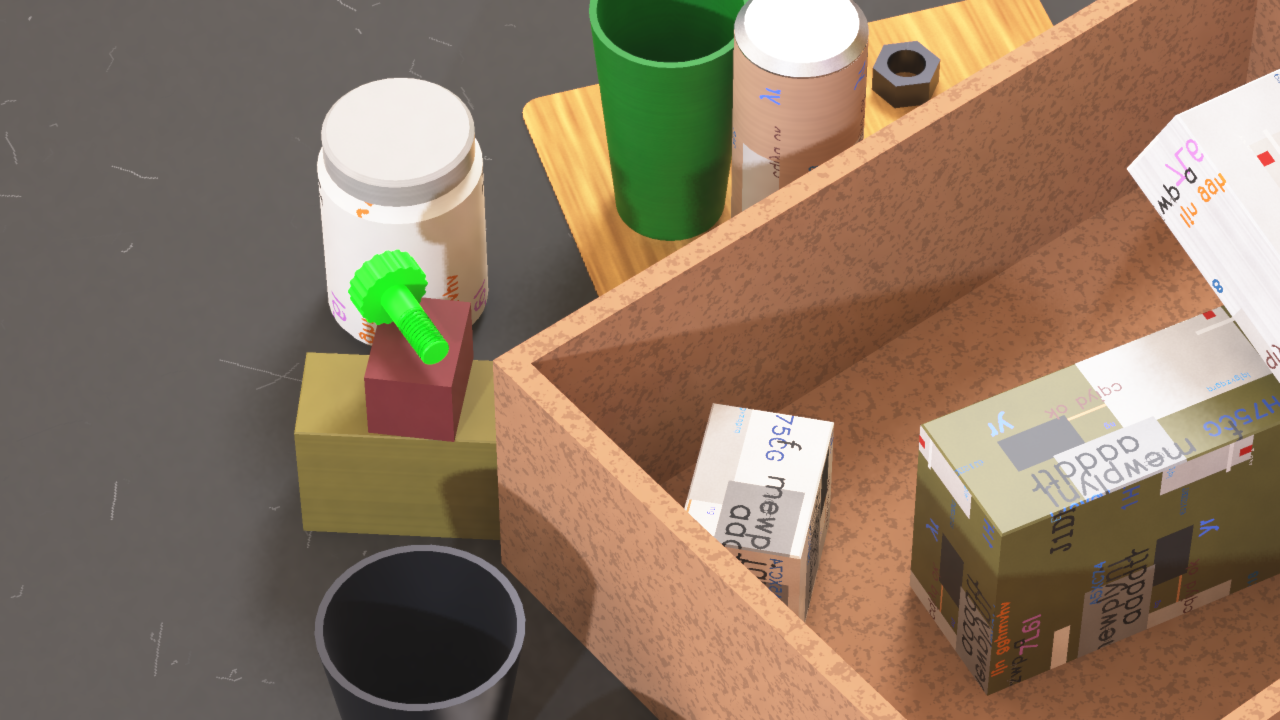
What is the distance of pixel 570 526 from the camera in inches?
65.11

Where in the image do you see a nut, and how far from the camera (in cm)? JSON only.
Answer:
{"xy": [909, 63], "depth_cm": 190.1}

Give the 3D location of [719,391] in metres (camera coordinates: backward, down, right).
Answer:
(-1.735, 0.012, 0.031)

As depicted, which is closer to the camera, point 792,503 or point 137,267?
point 792,503

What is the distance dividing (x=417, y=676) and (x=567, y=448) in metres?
0.117

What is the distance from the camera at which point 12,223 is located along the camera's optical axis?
185.0 cm

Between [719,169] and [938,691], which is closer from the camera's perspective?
[938,691]

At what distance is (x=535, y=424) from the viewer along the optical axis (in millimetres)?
1634

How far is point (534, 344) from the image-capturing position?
5.386 feet

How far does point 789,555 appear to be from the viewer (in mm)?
1646

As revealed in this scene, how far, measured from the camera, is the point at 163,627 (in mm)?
1708

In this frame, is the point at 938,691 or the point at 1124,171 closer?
the point at 938,691

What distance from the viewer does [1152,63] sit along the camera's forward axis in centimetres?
180.1

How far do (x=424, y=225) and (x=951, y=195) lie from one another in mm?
211

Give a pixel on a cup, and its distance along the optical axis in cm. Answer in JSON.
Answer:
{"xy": [667, 109], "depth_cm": 177.1}

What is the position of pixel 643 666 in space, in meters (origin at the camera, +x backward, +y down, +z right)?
(-1.663, 0.116, 0.001)

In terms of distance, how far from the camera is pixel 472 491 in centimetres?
171.4

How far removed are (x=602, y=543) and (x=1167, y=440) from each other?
0.213m

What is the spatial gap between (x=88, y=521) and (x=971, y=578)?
0.355 meters
